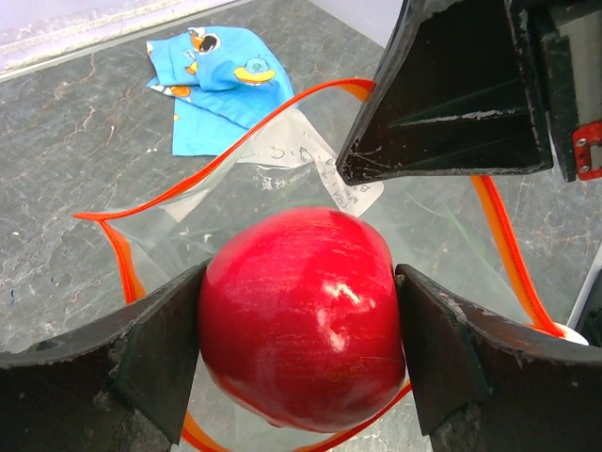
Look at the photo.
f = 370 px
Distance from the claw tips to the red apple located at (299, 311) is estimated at 50 mm.
